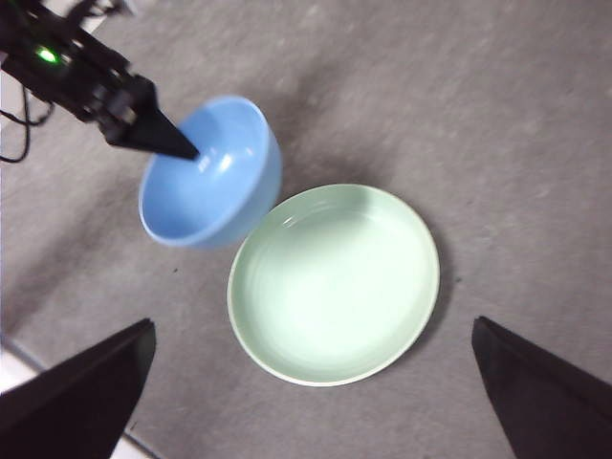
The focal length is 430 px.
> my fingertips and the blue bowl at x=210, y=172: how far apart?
Around 32.4 cm, I'd say.
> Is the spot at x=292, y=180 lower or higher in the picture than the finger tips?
In the picture, the spot at x=292, y=180 appears higher than the finger tips.
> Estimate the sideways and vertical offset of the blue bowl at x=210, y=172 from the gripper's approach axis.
You'd move 10.0 cm left and 2.9 cm down.
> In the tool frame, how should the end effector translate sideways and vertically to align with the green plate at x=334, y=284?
Move 1.9 cm right and 12.9 cm down.
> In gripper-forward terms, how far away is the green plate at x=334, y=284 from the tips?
Roughly 26.3 cm ahead of the tips.
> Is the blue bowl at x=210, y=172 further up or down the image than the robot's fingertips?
In the image, the blue bowl at x=210, y=172 appears further up.
